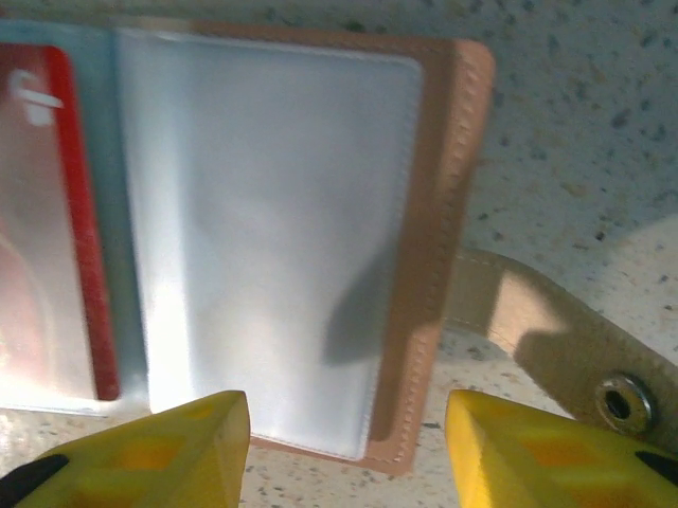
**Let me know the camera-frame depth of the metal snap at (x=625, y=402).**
roughly 0.072 meters

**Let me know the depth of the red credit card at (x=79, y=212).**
roughly 0.090 meters

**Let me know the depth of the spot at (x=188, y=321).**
roughly 0.101 meters

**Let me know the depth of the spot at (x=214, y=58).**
roughly 0.079 meters

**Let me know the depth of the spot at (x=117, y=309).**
roughly 0.101 meters

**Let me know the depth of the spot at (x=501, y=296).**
roughly 0.098 meters

